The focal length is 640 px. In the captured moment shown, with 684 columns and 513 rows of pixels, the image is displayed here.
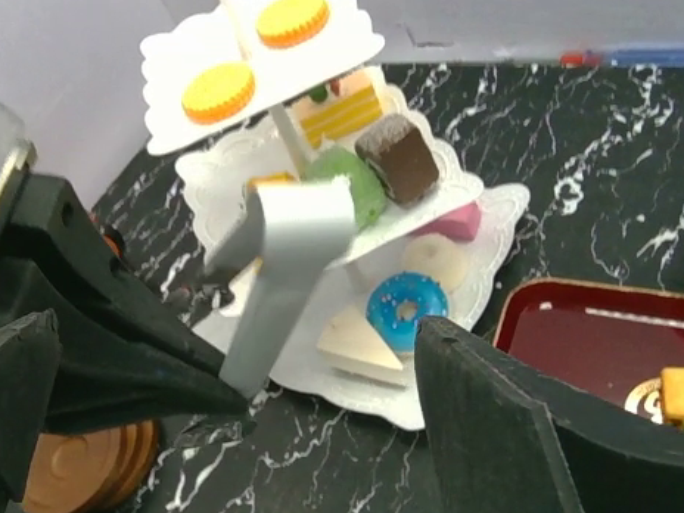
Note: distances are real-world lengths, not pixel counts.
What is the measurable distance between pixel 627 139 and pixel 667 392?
26.4 cm

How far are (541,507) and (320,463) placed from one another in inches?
16.99

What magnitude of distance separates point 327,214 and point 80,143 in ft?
2.577

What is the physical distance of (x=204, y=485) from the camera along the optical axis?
0.513 m

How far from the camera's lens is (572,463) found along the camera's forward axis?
0.079 meters

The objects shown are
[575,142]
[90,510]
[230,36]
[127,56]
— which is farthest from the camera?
[127,56]

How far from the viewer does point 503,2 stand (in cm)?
71.2

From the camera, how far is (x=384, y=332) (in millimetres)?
515

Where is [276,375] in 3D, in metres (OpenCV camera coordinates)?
(-0.057, 0.100, 0.540)

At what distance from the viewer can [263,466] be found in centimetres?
50.9

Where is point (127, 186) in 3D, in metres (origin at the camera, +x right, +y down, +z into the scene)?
(-0.285, -0.093, 0.819)

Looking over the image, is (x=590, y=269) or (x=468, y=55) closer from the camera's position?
(x=590, y=269)

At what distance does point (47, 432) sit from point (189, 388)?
0.062m

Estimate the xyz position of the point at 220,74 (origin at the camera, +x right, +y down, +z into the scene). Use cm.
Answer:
(-7.5, -11.2, 38.7)

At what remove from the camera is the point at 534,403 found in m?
0.093

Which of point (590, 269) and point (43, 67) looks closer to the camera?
point (590, 269)

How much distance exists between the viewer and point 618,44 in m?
0.688

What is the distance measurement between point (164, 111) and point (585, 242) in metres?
0.361

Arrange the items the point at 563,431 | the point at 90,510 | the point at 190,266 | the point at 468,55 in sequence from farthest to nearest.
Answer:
the point at 468,55
the point at 190,266
the point at 90,510
the point at 563,431

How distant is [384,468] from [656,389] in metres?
0.194

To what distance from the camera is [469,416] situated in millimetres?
114

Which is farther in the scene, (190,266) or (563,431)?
(190,266)

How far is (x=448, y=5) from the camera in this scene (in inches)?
29.28
